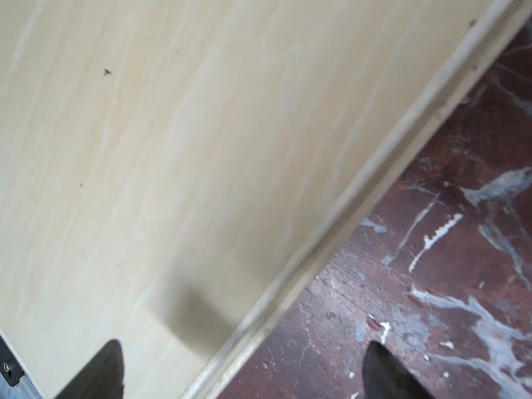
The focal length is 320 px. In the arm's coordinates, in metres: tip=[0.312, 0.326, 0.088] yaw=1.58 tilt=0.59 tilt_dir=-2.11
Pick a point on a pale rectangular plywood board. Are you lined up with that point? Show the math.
Pale rectangular plywood board: pixel (148, 79)
Where the gripper would land: (247, 347)
Gap right in the image ~ -0.039 m
Gap up in the image ~ 0.075 m
Image right, in the arm's axes = (cos(yaw), sin(yaw)) = (cos(1.58), sin(1.58)) = (-0.009, 1.000)
Image up, in the arm's axes = (-sin(yaw), cos(yaw)) = (-1.000, -0.009)
Move = gap right * image right + gap up * image up = -0.039 * (-0.009, 1.000) + 0.075 * (-1.000, -0.009) = (-0.075, -0.040) m
New position = tip + move = (0.312, 0.326) + (-0.075, -0.040) = (0.237, 0.286) m
Distance to move = sqrt((-0.075)**2 + (-0.040)**2) = 0.085 m
Lined up (within 0.02 m)? 0.085 >= 0.02, so no
